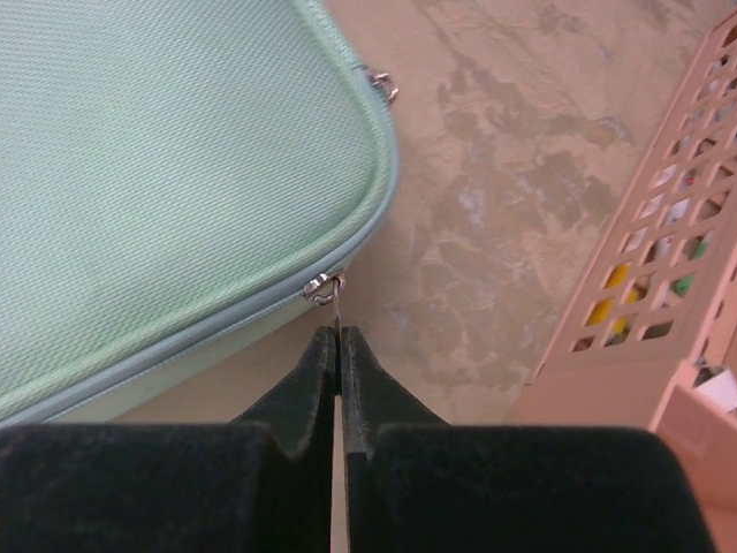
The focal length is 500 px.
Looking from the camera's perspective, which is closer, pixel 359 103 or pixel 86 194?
pixel 86 194

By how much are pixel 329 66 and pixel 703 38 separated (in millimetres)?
285

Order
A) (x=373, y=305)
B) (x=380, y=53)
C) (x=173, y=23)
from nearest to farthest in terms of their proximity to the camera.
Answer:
(x=173, y=23) → (x=373, y=305) → (x=380, y=53)

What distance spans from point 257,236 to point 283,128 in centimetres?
3.2

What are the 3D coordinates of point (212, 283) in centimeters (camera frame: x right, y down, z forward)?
(-3.8, 0.2, 11.9)

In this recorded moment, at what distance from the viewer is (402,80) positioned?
26.1cm

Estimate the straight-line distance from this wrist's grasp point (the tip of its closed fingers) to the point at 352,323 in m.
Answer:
0.074

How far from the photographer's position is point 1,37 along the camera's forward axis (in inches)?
4.92

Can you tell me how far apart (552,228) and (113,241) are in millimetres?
209

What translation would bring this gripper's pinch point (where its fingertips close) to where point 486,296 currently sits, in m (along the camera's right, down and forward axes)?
(0.065, -0.008, 0.091)

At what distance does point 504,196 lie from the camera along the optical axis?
25.6 cm

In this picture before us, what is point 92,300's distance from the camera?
11.2cm

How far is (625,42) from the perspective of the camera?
300 mm

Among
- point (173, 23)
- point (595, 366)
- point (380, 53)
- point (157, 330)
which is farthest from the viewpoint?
point (380, 53)

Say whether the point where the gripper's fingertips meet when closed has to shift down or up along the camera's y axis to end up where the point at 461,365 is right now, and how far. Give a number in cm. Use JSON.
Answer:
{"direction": "down", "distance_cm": 2.3}

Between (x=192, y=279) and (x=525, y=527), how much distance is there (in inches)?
4.06

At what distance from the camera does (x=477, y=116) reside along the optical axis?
265mm

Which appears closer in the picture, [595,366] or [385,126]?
[385,126]

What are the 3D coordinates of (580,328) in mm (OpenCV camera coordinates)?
(93, 23, 223)

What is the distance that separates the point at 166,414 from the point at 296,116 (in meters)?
0.132

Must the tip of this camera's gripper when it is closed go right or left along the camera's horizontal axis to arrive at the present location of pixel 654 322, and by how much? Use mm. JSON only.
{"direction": "right", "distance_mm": 108}

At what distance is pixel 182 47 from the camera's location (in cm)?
13.3

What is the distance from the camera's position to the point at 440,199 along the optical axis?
24.8 cm

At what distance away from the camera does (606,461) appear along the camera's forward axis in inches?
1.30

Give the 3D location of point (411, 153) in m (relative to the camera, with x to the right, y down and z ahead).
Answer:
(0.021, -0.061, 0.251)

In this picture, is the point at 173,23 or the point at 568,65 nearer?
the point at 173,23

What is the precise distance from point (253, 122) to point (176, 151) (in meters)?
0.022
